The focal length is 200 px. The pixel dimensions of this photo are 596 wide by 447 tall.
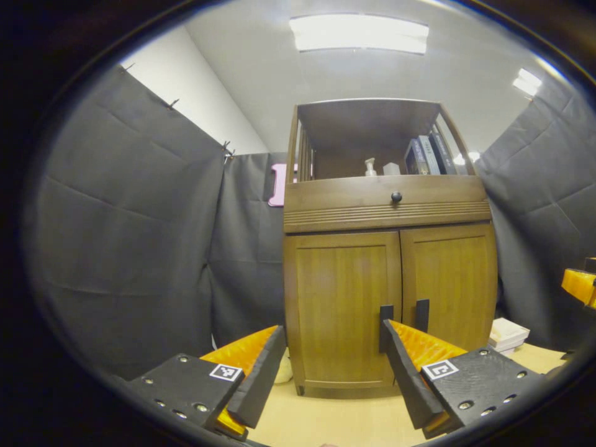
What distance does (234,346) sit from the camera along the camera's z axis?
3.63 inches

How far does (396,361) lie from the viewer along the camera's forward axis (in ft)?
0.240

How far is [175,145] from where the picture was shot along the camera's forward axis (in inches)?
22.27

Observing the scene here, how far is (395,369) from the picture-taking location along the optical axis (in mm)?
70

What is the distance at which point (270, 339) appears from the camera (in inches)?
4.22
